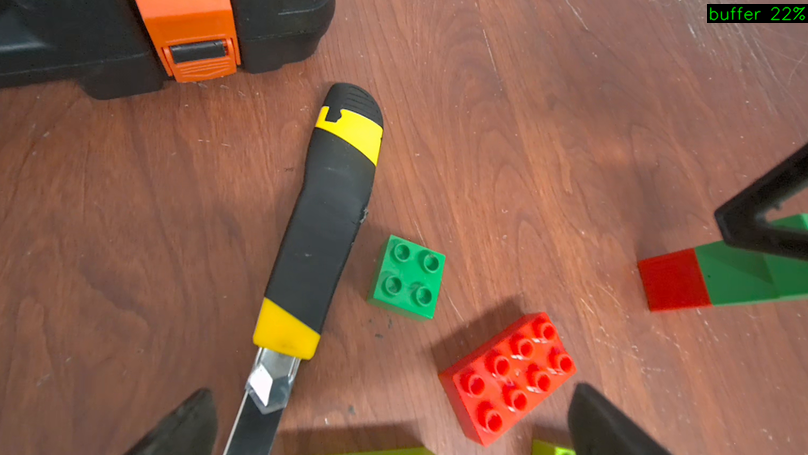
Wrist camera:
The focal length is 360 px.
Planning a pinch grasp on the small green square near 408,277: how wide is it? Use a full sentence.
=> The width across the small green square near 408,277 works out to 3.2 centimetres.
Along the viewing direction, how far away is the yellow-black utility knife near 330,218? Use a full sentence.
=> The estimated depth of the yellow-black utility knife near 330,218 from the camera is 18.2 centimetres.
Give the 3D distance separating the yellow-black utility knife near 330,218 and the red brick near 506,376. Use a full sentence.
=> Measured point to point, the yellow-black utility knife near 330,218 and the red brick near 506,376 are 11.2 centimetres apart.
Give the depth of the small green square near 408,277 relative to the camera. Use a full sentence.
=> The depth of the small green square near 408,277 is 17.9 centimetres.
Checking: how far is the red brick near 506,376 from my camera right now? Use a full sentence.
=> The distance from the camera to the red brick near 506,376 is 17.3 centimetres.
